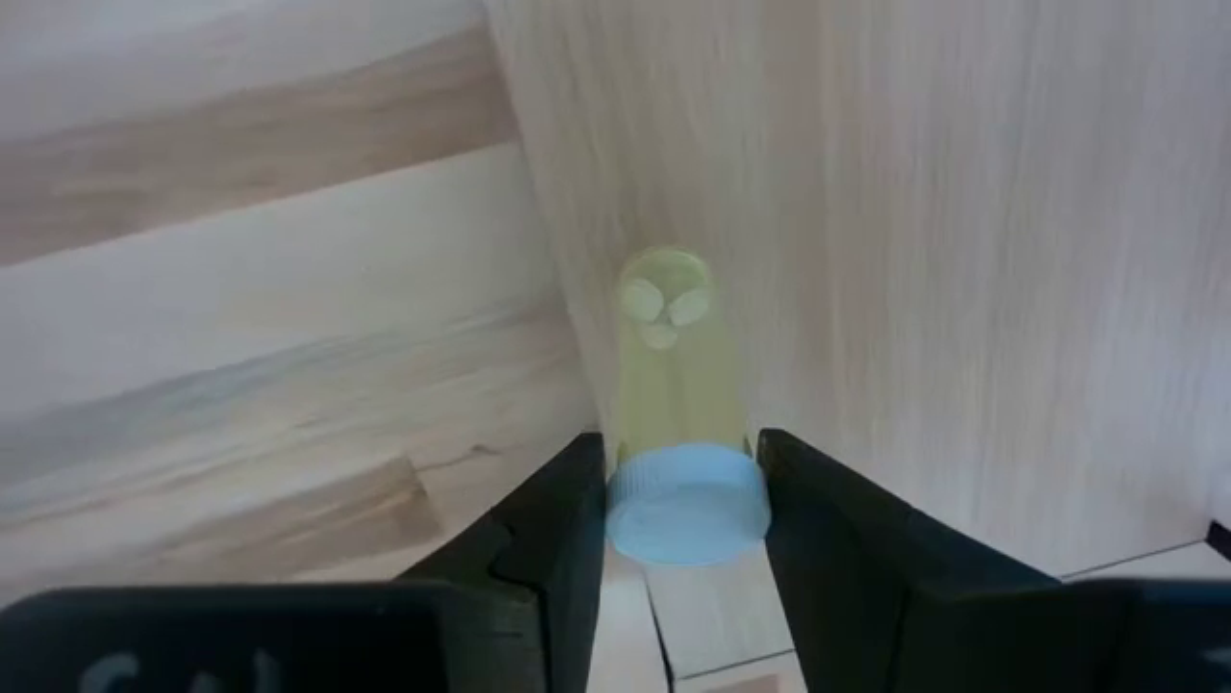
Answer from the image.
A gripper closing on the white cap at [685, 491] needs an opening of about 2.4 cm.
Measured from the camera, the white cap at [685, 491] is 9.1 cm away.
